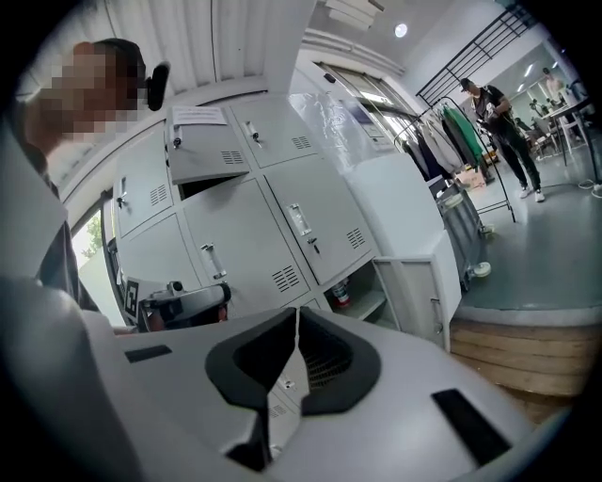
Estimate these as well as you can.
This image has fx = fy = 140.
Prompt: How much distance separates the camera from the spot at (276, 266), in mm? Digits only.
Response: 429

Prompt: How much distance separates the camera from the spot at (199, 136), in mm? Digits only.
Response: 376

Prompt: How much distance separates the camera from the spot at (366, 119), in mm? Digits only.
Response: 1434

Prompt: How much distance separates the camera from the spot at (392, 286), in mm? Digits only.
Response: 478

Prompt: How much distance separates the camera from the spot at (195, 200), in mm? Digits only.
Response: 397

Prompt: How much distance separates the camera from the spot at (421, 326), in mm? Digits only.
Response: 380

